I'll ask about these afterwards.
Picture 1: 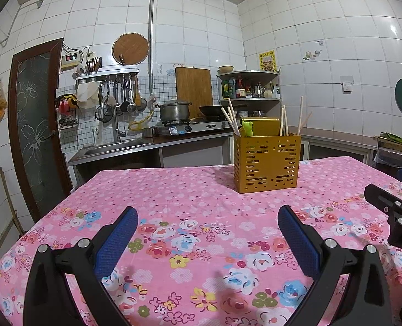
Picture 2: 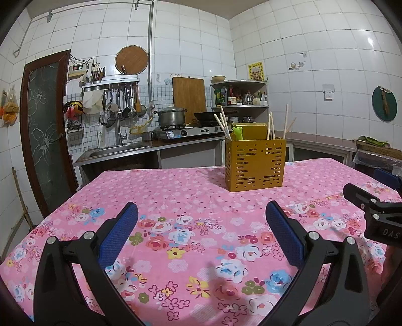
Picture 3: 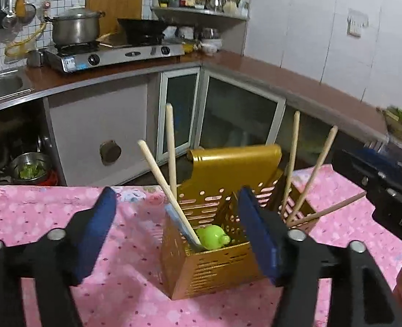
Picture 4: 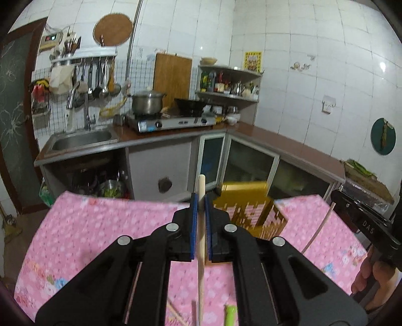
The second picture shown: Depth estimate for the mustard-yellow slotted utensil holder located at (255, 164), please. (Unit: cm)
36.4 cm

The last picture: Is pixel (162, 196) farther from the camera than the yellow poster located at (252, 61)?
No

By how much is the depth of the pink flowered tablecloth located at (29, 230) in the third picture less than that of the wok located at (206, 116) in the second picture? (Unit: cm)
124.2 cm

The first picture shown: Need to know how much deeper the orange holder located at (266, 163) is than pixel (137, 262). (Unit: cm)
16.6 cm

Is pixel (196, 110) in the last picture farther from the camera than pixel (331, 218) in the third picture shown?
Yes

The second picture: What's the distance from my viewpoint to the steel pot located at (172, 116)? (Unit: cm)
128.2 cm

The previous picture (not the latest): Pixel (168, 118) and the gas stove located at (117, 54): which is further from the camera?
The gas stove located at (117, 54)

